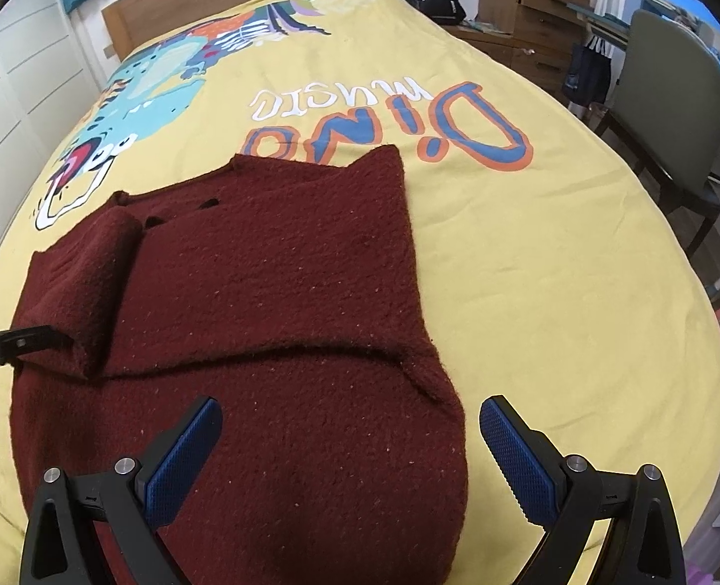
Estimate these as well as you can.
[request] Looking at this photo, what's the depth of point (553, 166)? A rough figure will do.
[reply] About 29 centimetres from the camera.
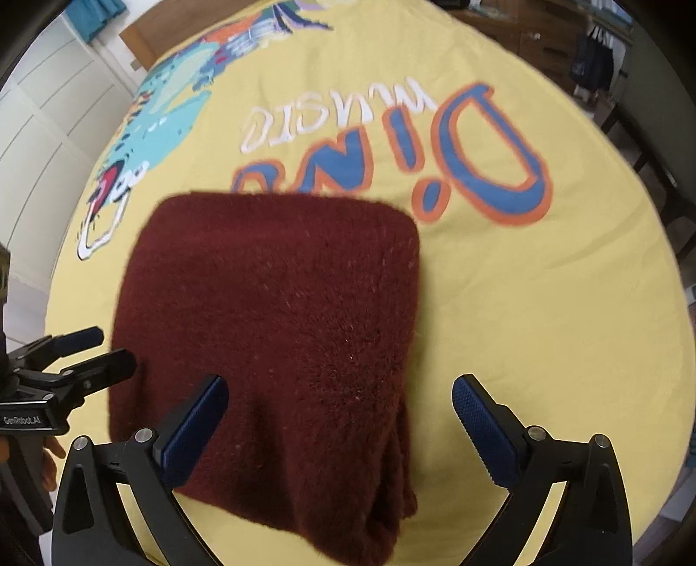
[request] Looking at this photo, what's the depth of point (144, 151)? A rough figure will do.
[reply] About 44 centimetres from the camera.
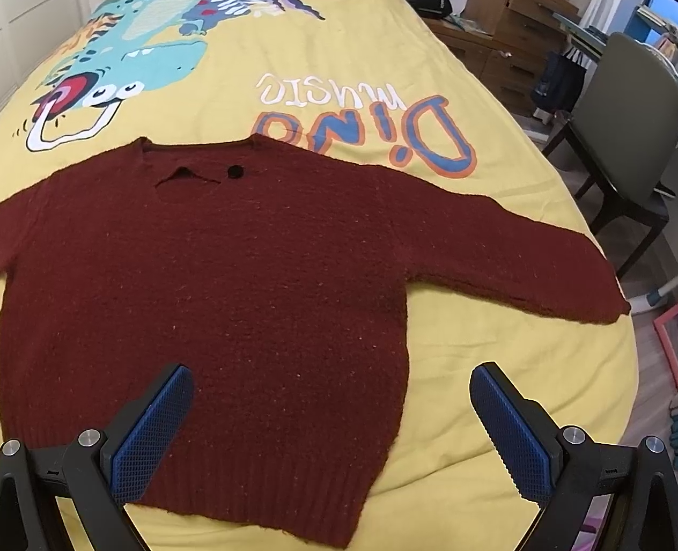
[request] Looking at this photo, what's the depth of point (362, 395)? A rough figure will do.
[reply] About 28 centimetres from the camera.
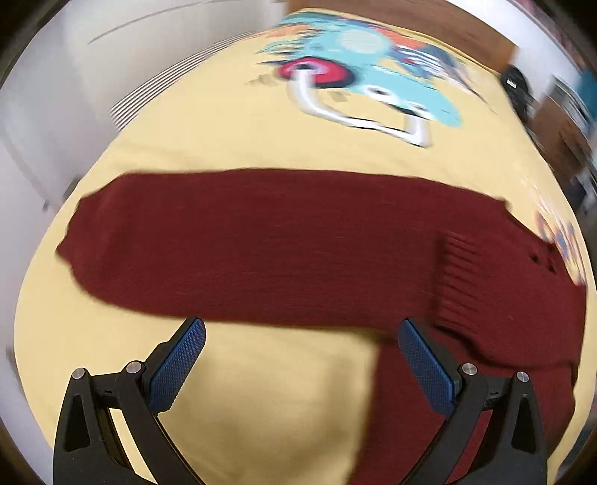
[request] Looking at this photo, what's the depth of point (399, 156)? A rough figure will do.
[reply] About 28 centimetres from the camera.
